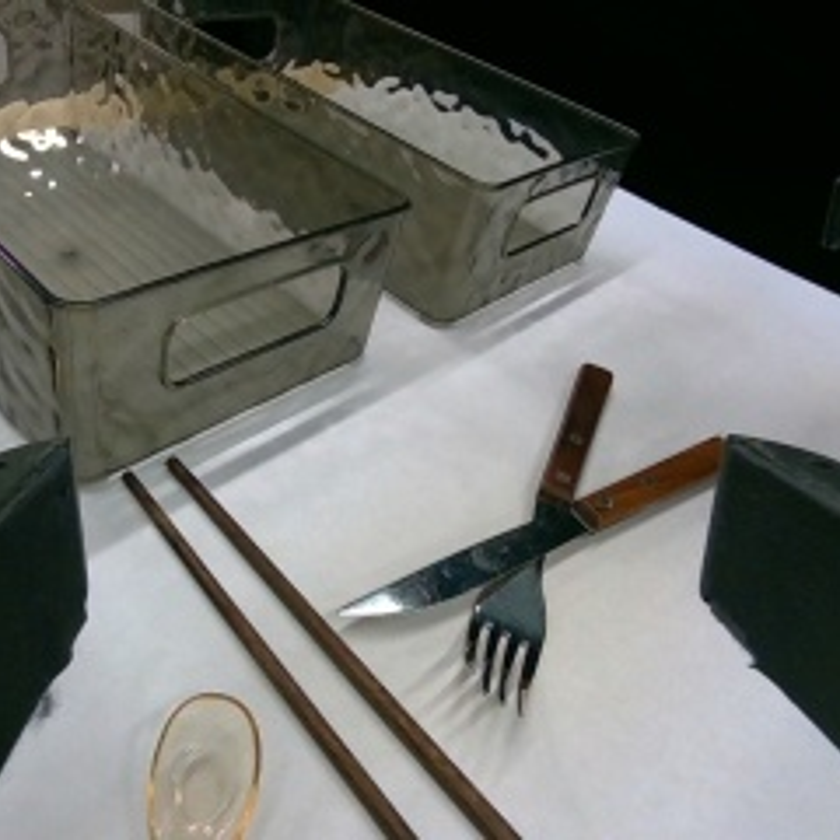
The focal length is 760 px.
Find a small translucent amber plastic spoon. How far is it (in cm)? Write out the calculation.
Location: (204, 764)
Edge pixels: (152, 766), (260, 766)
Apparent size = 260 - 152 = 108 px
Physical size ≈ 2.8 cm
Distance = focal length * physical size / apparent size = 760 * 2.8 / 108 = 19.7 cm
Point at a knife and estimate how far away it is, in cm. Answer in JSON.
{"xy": [610, 505], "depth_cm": 28.5}
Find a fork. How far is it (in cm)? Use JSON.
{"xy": [509, 614], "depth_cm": 25.1}
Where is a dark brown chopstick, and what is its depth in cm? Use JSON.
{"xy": [411, 726], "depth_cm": 21.4}
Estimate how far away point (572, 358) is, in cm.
37.8
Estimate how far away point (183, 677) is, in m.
0.216
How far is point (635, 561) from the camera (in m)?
0.283
